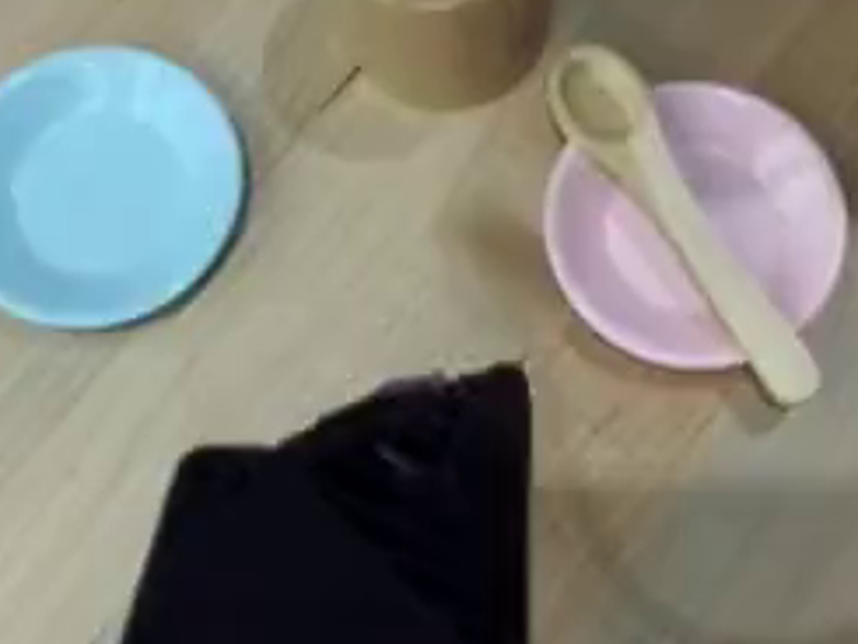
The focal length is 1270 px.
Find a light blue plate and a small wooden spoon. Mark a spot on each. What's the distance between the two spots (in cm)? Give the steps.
Light blue plate: at (96, 166), depth ~ 34.5 cm
Small wooden spoon: at (600, 92), depth ~ 33.9 cm
Difference across the image ~ 13.7 cm
Depth difference = 34.5 - 33.9 = 0.6 cm
Straight-line distance = sqrt(difference across the image**2 + depth difference**2) = sqrt(13.7**2 + 0.6**2) = 13.7 cm
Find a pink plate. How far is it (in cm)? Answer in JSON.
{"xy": [747, 159], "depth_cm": 34.3}
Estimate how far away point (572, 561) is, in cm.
32.2
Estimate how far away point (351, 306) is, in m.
0.339
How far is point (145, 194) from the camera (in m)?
0.343
